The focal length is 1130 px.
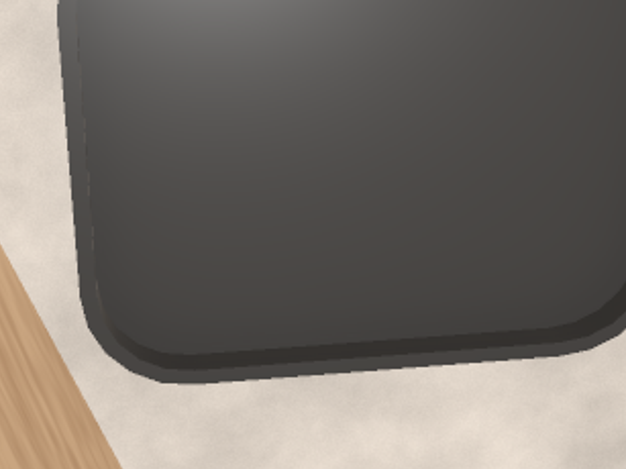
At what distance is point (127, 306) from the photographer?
17.30 inches

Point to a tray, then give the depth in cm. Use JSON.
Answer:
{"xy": [378, 115], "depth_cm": 42.9}

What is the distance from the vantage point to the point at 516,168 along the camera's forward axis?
44.8 centimetres

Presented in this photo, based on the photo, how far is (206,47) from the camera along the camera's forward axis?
0.406 meters

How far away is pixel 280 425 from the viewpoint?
477mm

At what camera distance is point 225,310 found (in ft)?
1.470

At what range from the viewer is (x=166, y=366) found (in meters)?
0.441

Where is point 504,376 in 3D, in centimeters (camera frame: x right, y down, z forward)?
(8.1, 6.0, 48.8)

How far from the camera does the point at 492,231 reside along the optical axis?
45.6 centimetres

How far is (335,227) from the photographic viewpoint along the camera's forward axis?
17.44 inches
